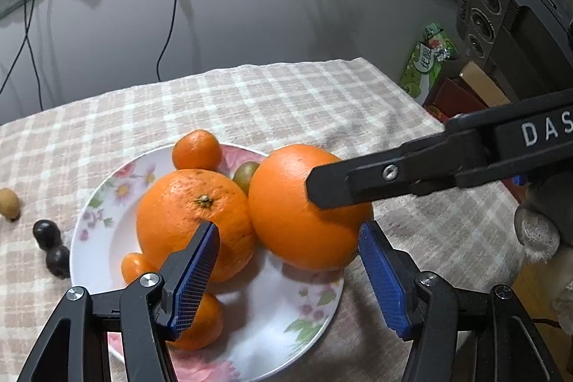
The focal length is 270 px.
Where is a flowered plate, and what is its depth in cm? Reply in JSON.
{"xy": [282, 322], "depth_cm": 13.7}
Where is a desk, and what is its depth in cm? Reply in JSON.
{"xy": [295, 100], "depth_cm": 34.1}
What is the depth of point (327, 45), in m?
0.61
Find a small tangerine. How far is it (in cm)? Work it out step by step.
Position in the image: (198, 150)
Edges: (172, 148), (222, 150)
Size in the image = sqrt((222 - 172)^2 + (150 - 148)^2) = 50 px
Physical size: about 3.6 cm
Depth = focal length * physical size / size in the image = 270 * 3.6 / 50 = 19.4 cm
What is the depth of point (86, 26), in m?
0.32
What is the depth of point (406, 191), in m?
0.09
